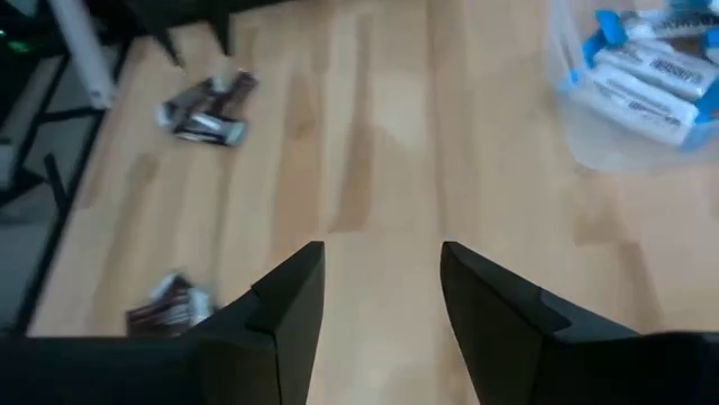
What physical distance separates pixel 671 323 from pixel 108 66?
0.57 m

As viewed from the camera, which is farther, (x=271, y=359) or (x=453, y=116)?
(x=453, y=116)

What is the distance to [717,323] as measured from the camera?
20.2 cm

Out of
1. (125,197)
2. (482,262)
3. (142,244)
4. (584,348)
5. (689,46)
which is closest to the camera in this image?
(584,348)

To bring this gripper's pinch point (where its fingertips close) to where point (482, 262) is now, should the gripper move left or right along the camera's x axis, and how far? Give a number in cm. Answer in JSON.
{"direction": "right", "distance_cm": 2.1}

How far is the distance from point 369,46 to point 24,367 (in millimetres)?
361

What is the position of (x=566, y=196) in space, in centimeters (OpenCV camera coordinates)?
(14.4, -0.3, 24.9)

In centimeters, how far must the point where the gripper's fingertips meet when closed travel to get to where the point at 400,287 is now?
15.4

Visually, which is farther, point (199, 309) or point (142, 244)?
point (142, 244)

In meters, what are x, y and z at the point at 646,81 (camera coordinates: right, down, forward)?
(0.197, -0.081, 0.247)

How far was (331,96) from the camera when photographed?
1.117ft

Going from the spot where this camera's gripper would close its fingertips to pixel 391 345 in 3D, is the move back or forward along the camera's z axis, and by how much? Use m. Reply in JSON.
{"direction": "forward", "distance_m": 0.134}

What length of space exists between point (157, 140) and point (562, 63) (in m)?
0.38

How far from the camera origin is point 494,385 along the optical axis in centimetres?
7.7

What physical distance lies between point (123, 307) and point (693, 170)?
1.444ft

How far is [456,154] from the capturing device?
28.4 cm

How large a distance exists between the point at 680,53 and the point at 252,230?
33.7 centimetres

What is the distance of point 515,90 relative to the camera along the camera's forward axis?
0.29 meters

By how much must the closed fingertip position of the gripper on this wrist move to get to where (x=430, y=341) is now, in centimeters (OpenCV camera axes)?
(3.7, 7.3, 12.8)

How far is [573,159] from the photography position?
257mm

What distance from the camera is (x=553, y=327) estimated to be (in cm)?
6.2

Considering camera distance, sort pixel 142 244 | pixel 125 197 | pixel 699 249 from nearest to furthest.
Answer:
pixel 699 249
pixel 142 244
pixel 125 197

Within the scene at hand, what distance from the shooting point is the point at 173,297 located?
287 mm

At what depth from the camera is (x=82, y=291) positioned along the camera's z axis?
33.0cm

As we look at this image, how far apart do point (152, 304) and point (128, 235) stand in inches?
3.40

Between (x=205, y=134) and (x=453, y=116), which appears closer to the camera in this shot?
(x=453, y=116)

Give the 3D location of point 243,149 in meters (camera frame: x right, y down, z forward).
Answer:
(-0.108, -0.048, 0.344)
